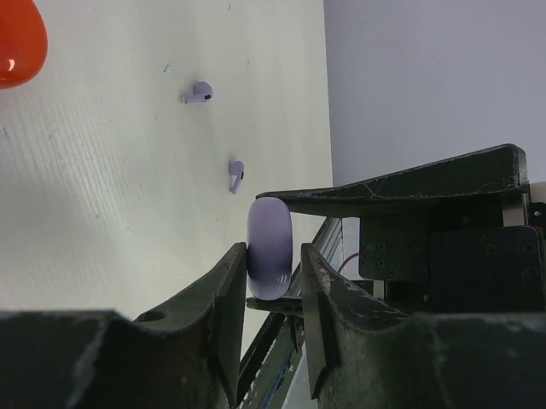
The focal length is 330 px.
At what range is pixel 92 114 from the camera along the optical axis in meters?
0.19

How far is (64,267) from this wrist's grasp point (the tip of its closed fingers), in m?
0.11

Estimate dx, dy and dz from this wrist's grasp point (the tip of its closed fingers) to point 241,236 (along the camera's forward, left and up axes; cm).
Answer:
(20.9, 3.8, -1.6)

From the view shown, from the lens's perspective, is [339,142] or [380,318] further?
[339,142]

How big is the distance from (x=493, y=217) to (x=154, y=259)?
0.21 meters

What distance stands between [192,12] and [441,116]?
1.923ft

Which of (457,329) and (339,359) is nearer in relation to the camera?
(457,329)

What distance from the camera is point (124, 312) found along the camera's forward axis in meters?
0.21

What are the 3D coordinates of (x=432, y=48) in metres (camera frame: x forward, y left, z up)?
(0.645, -0.303, 0.305)

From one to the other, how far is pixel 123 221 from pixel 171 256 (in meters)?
0.06

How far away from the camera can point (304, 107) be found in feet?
1.79

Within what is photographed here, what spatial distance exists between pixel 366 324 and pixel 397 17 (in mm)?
735

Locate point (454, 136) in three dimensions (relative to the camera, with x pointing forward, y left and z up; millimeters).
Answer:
(691, -368, 140)

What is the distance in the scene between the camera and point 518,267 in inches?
5.51

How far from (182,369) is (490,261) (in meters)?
0.15

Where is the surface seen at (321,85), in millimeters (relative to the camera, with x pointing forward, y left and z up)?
(639, -83, 228)

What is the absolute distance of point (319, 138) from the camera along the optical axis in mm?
643

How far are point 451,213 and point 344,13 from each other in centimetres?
64.3

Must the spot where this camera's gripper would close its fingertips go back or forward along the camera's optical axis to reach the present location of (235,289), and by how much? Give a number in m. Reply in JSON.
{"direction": "back", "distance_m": 0.057}

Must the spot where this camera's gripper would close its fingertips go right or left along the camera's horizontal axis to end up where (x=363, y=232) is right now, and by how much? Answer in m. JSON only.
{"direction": "right", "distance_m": 0.056}

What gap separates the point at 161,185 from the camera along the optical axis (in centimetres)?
24.1

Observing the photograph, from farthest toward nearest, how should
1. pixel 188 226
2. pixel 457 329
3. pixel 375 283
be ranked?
pixel 188 226
pixel 375 283
pixel 457 329

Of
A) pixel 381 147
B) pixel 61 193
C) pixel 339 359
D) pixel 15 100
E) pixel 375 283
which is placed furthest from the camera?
pixel 381 147

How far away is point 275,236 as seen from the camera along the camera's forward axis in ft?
0.45

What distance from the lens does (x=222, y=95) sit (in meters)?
0.31

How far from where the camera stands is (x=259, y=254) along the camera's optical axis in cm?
13.8

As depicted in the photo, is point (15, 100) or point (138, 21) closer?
point (15, 100)
